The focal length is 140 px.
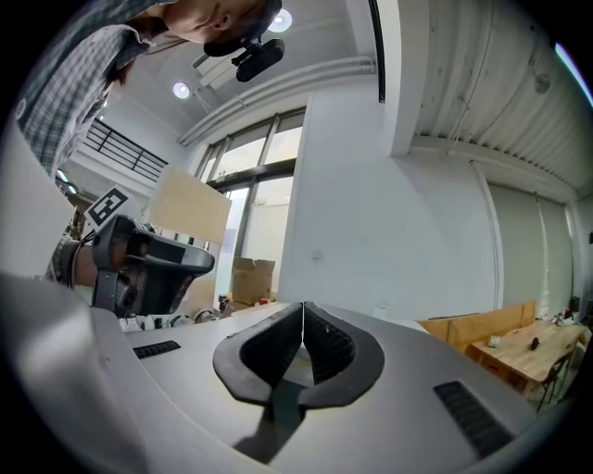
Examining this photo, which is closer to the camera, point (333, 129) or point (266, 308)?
point (266, 308)

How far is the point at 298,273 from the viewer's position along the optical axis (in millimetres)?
1370

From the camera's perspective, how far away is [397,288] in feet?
3.37

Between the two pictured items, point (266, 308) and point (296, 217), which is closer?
point (266, 308)

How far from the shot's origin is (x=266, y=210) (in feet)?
7.16

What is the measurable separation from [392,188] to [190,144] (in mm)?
6868

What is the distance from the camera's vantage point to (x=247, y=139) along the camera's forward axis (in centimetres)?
309.4

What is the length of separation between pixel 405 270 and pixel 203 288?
2245 mm

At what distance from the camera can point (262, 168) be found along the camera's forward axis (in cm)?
231.3

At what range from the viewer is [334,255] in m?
1.29

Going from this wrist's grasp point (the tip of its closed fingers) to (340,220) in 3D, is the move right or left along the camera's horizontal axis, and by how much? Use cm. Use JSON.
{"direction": "right", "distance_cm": 37.4}

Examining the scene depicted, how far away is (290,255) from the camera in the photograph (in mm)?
1445

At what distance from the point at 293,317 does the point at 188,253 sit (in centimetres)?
14.1

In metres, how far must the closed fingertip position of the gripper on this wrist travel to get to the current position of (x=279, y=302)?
1.38

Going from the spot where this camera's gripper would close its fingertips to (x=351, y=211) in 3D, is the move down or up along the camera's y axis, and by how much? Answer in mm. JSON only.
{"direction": "up", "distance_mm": 302}

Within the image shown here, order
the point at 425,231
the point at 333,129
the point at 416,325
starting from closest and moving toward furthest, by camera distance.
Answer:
the point at 416,325 → the point at 425,231 → the point at 333,129

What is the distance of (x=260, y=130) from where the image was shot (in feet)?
9.83

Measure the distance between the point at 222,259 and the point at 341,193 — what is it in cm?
218.2

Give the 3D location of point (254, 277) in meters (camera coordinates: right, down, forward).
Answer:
(-0.451, 0.375, 1.224)

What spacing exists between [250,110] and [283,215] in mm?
3357

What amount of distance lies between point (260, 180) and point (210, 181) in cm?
164.1

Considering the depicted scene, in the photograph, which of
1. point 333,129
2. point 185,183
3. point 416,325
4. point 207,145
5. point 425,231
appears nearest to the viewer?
point 416,325

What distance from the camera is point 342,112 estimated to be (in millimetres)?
1697

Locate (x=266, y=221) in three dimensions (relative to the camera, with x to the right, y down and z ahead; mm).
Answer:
(-573, -234, 2126)

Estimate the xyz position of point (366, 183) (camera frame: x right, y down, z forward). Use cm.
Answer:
(65.7, -55.3, 133.6)

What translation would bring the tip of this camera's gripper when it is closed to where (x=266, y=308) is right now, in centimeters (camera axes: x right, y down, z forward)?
(-27.3, 49.4, 86.8)
